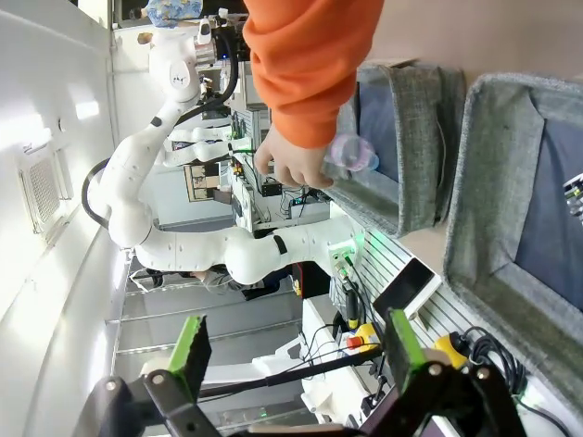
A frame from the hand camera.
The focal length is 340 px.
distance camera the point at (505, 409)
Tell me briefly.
The distance from the camera to the point at (505, 409) is 7.1 centimetres.
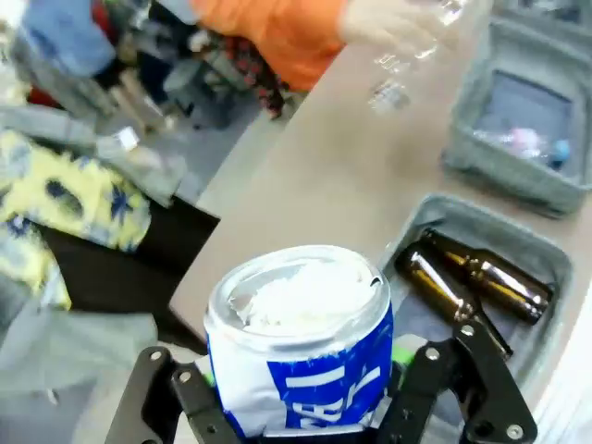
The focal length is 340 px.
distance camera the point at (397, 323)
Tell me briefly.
The distance from the camera to the point at (397, 323) is 42.0 centimetres.
